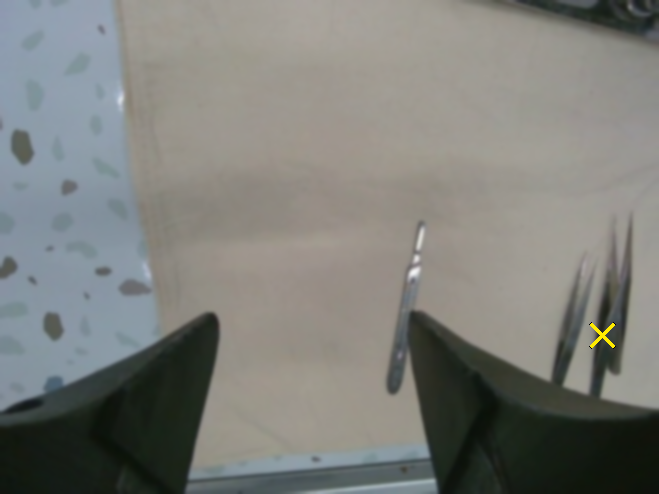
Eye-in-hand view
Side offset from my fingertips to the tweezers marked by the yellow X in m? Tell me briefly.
0.225 meters right.
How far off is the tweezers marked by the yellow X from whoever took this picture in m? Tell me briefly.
Close to 0.322 meters.
